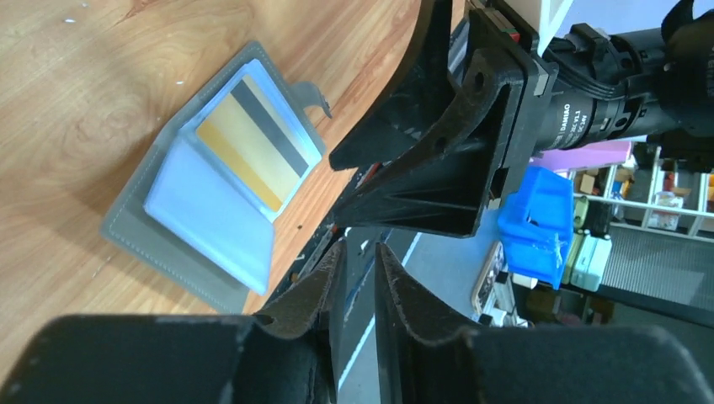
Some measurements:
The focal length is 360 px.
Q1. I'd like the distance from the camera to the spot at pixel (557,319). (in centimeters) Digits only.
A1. 543.0

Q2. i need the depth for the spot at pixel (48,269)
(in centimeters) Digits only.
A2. 17.6

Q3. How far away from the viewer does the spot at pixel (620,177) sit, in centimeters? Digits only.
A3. 434.6

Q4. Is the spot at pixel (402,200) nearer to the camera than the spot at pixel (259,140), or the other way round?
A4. spot at pixel (402,200)

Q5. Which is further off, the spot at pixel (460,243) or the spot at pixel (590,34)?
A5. spot at pixel (460,243)

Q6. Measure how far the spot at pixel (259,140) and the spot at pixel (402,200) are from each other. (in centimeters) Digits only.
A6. 11.2

